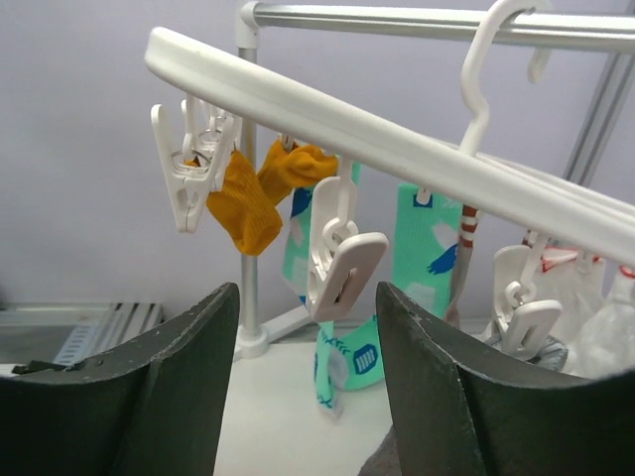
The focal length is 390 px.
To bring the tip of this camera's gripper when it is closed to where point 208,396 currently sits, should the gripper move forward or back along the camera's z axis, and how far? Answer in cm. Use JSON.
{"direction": "back", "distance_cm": 4.4}

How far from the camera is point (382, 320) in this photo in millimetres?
138

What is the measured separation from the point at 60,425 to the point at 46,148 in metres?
0.651

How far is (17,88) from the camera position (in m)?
0.522

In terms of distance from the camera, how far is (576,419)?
0.137 feet

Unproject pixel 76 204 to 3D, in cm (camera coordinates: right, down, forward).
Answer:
(-38.2, -5.8, 61.1)

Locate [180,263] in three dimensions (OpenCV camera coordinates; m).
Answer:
(-0.242, 0.039, 0.684)

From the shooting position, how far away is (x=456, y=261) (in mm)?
498

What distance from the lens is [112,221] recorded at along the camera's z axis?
63.2cm

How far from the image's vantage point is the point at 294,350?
0.646m

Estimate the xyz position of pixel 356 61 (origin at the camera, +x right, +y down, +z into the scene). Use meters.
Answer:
(0.055, -0.253, 0.546)

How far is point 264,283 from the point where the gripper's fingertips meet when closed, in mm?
583

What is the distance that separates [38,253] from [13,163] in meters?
0.158

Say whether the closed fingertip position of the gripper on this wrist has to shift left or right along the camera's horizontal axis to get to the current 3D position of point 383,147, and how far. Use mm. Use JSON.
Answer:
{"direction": "right", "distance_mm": 21}

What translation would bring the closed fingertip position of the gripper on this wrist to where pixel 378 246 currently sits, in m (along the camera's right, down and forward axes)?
(0.021, -0.019, -0.036)

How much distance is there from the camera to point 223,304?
0.399ft

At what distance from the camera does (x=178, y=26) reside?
19.84 inches

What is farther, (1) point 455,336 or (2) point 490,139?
(2) point 490,139

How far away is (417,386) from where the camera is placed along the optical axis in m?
0.092

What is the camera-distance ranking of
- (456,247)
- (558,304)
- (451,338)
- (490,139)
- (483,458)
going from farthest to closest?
(490,139) → (456,247) → (558,304) → (451,338) → (483,458)

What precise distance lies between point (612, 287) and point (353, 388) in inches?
14.05

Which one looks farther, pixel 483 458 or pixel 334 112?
pixel 334 112

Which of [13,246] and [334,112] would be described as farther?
[13,246]

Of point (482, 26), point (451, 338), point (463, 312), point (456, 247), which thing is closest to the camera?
point (451, 338)

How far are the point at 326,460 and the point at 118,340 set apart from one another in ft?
1.266

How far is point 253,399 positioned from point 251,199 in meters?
0.327

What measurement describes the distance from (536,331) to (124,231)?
644 millimetres
